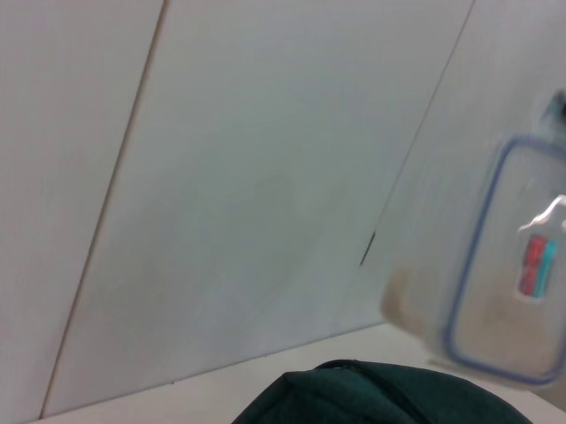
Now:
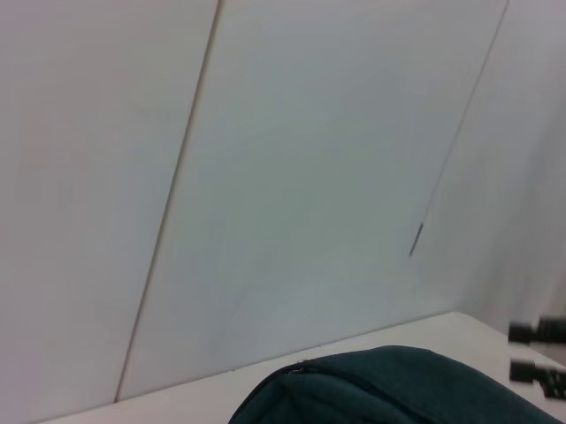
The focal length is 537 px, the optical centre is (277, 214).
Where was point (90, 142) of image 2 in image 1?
[13, 141]
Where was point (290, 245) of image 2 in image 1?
[238, 253]
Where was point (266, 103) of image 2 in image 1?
[216, 106]
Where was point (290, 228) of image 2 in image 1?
[238, 236]
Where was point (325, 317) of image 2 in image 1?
[272, 326]
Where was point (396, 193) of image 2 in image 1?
[350, 202]
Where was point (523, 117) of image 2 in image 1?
[478, 129]
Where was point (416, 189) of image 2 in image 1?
[369, 198]
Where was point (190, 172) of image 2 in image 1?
[129, 176]
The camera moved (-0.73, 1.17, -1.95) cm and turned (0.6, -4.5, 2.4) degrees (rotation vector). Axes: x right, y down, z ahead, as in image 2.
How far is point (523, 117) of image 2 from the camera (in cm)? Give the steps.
Match in image 1: (478, 129)
Lens distortion: small
Without the rotation = (478, 129) rotated by (-0.6, 4.5, -2.4) degrees = (523, 123)
Disparity in y = 123 - 117 = 6 px, too small to triangulate
Estimated depth ≈ 74.9 cm
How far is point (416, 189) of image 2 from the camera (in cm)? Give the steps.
Match in image 1: (369, 198)
Lens distortion: small
Without the rotation = (369, 198) rotated by (-0.6, 4.5, -2.4) degrees = (412, 199)
Disparity in y = 199 - 189 = 10 px
Pixels from centre = 199 - 214 = -15 px
Depth = (focal length × move down - pixels from centre × move ahead) / disparity = (537 × 1.17 - (-15) × (-1.95)) / 10 = (628.29 - 29.25) / 10 = 599.04 / 10 = 59.9 cm
